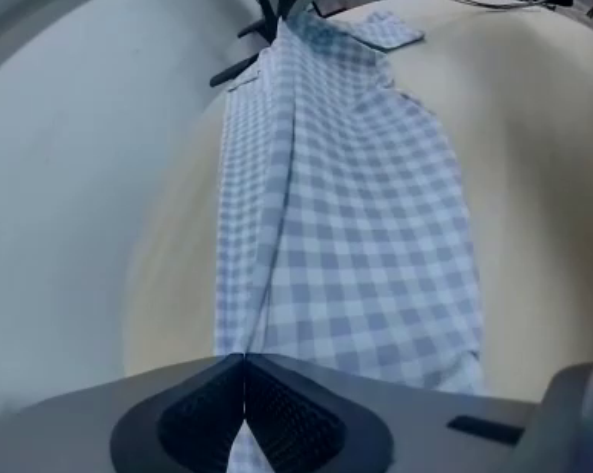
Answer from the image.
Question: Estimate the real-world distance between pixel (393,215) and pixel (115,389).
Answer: 20.9 cm

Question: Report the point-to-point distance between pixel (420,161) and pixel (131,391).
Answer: 25.9 cm

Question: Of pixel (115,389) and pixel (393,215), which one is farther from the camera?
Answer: Pixel (393,215)

